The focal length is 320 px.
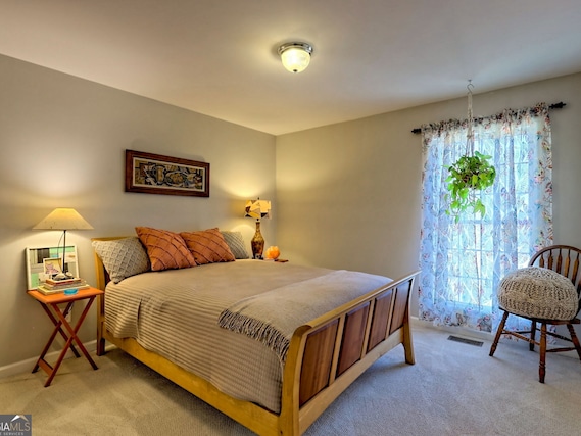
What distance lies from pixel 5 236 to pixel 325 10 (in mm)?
2914

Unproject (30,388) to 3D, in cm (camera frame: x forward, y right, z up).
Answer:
(233, -191, -125)

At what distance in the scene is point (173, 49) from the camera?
241 centimetres

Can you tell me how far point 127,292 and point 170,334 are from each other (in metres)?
0.68

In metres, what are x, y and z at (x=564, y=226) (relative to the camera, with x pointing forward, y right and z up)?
(2.82, 2.45, -0.07)

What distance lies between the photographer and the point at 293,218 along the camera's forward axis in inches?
191

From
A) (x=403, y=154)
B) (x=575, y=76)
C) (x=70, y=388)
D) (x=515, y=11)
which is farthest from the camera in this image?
(x=403, y=154)

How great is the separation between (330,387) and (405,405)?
66cm

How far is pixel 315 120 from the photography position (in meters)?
4.26

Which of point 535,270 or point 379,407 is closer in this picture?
point 379,407

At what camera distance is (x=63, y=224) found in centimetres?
250

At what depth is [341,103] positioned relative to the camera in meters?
3.58

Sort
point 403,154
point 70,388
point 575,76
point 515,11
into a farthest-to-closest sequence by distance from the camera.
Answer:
1. point 403,154
2. point 575,76
3. point 70,388
4. point 515,11

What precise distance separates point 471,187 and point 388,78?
4.20 feet

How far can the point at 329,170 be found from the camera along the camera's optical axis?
14.5 ft

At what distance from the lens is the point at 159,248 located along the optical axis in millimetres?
2950

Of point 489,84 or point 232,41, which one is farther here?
point 489,84

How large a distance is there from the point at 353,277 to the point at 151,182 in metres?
2.36

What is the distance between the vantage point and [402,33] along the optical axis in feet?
7.12

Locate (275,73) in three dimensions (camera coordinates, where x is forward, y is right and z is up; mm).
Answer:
(2790, -134, 1277)

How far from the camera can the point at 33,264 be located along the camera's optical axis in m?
2.63

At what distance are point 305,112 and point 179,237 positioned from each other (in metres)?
2.11

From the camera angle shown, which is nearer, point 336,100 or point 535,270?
point 535,270
